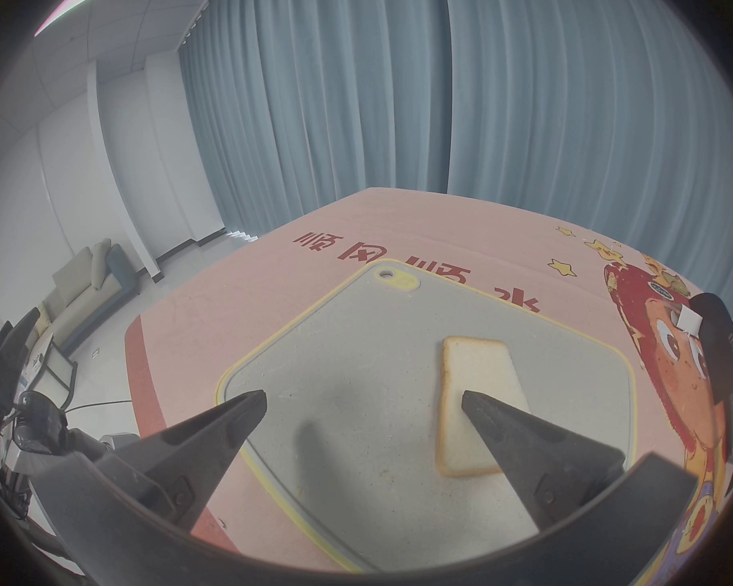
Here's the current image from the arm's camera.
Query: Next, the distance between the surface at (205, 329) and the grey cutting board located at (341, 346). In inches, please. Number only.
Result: 5.2
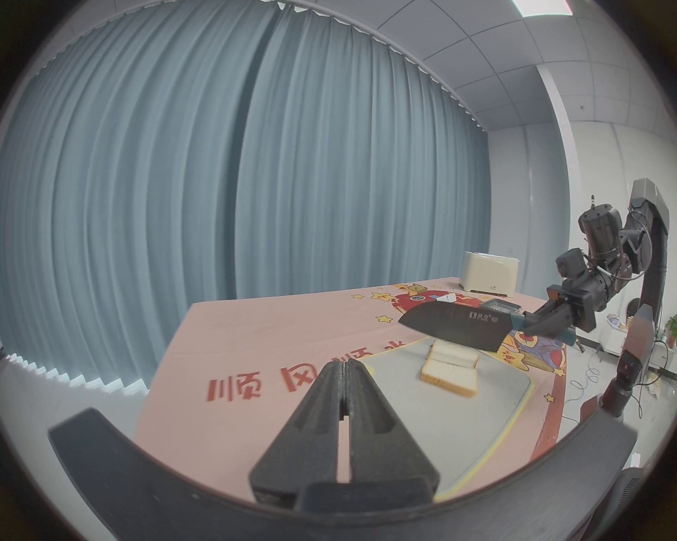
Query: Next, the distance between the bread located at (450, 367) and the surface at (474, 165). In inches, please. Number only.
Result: 105.8
